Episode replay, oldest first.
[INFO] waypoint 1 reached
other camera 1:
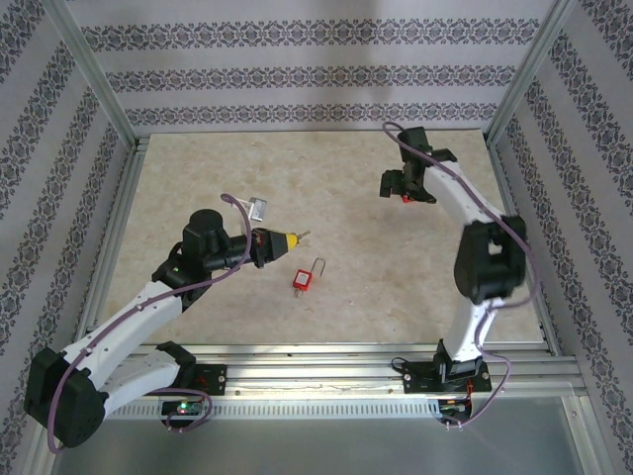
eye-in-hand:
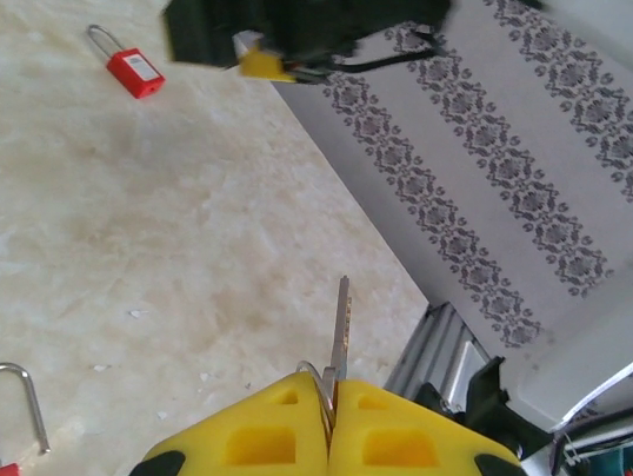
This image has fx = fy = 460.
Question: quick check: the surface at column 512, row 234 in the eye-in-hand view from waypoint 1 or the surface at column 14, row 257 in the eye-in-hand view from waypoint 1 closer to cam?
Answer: the surface at column 14, row 257 in the eye-in-hand view from waypoint 1

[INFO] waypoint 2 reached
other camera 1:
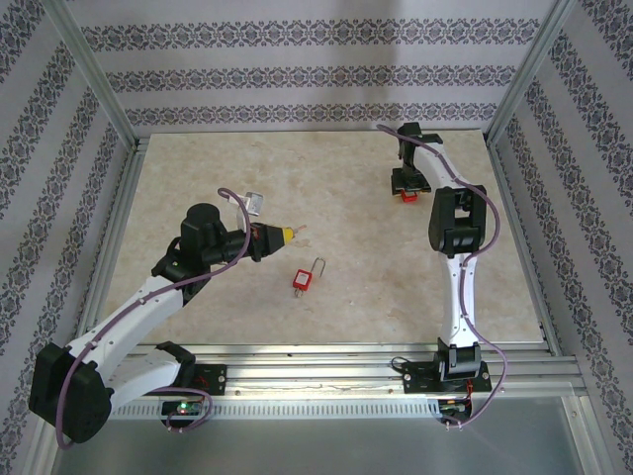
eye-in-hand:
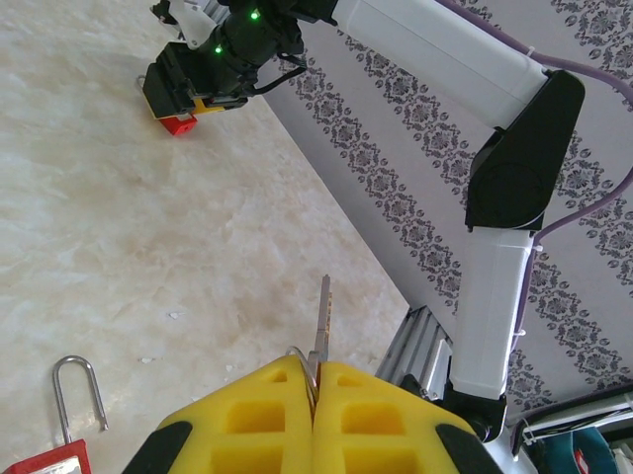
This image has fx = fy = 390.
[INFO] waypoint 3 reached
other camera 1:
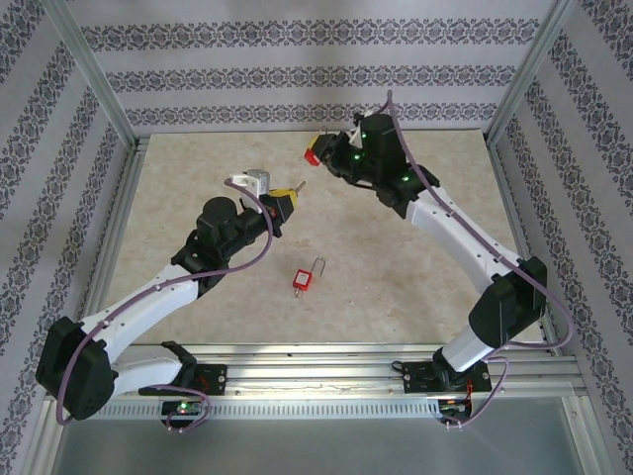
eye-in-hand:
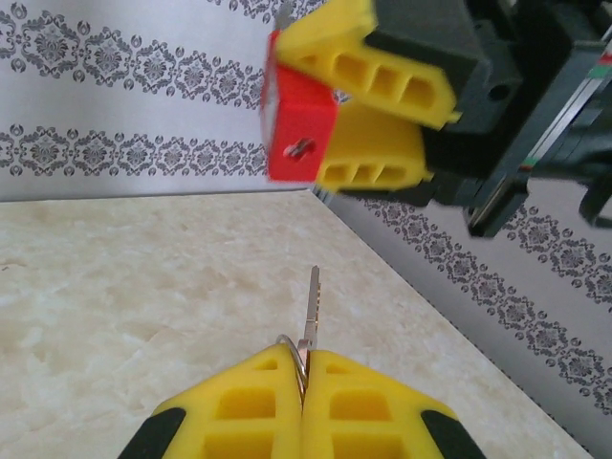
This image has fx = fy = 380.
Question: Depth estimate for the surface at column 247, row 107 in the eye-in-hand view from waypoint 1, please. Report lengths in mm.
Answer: approx. 640 millimetres

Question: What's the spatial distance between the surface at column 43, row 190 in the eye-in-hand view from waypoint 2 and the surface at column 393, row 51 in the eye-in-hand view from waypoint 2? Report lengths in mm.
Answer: approx. 325 millimetres

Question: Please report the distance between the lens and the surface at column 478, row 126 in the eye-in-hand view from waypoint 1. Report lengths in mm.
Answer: approx. 673 millimetres

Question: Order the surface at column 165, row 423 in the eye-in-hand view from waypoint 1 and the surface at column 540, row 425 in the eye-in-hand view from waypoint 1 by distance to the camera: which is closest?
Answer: the surface at column 165, row 423 in the eye-in-hand view from waypoint 1

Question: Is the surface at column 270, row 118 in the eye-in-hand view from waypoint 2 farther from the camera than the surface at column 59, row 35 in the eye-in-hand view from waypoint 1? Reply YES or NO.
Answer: YES

